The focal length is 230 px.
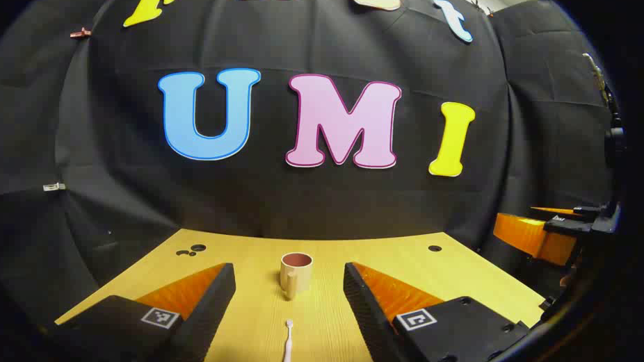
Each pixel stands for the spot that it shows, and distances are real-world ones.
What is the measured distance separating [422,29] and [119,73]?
109.2cm

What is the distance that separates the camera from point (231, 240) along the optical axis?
716 millimetres

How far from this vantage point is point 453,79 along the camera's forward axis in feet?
2.096

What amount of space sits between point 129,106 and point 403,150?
0.929 metres

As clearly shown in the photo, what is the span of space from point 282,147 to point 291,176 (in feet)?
0.351

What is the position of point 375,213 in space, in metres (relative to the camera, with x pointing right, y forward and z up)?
(0.191, 0.773, -0.133)

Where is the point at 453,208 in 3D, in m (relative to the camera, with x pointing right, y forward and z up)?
(0.554, 0.816, -0.136)

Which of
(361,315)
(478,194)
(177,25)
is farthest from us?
(478,194)

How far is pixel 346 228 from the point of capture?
0.784 m

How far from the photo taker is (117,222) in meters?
0.517

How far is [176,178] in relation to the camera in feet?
2.020

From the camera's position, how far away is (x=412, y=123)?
674 mm

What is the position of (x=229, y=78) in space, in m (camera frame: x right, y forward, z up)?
(-0.256, 0.532, 0.334)

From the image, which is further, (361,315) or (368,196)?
(368,196)

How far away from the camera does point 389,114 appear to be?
0.652 metres

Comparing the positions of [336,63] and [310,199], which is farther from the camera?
[310,199]

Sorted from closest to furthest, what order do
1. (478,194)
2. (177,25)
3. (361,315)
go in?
1. (361,315)
2. (177,25)
3. (478,194)

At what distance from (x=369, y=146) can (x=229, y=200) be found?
489 millimetres

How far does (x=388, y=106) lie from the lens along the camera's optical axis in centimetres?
64.3

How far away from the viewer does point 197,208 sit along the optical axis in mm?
680

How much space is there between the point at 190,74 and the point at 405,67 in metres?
0.680

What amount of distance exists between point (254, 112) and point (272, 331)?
0.630m
